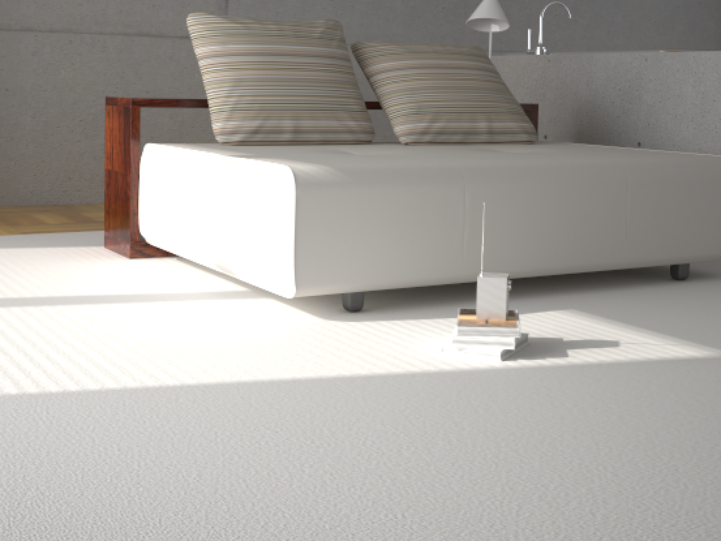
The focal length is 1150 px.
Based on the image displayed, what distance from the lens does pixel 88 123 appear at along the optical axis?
7460 mm

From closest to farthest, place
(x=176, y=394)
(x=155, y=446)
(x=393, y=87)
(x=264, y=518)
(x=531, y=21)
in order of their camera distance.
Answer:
(x=264, y=518) < (x=155, y=446) < (x=176, y=394) < (x=393, y=87) < (x=531, y=21)

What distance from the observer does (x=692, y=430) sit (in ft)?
8.92

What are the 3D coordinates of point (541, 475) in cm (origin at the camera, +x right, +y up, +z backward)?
(37, -42, -242)

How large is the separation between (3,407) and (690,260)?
114 inches

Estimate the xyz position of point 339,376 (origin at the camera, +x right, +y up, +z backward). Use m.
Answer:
(-0.05, -0.28, -3.21)

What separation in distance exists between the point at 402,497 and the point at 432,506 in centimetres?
7

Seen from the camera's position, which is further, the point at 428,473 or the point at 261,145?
the point at 261,145

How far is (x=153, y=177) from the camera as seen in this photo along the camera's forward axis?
16.4ft

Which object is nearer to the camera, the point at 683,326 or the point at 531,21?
the point at 683,326

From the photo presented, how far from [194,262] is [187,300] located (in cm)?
90

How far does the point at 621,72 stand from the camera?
6.37 m

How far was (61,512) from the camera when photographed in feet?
7.27

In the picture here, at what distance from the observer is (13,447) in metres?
2.59

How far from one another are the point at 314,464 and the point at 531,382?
2.87 ft

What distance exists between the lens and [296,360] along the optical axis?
3386mm

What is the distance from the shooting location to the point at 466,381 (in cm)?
316

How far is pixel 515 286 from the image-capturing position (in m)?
4.65

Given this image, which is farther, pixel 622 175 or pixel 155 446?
pixel 622 175

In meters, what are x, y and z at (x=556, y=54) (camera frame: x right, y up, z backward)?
(1.22, 1.35, -7.06)

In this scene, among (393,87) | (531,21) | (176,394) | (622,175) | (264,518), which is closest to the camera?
(264,518)

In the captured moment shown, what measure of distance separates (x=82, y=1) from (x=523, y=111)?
3.17 m

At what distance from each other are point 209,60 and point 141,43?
8.34ft
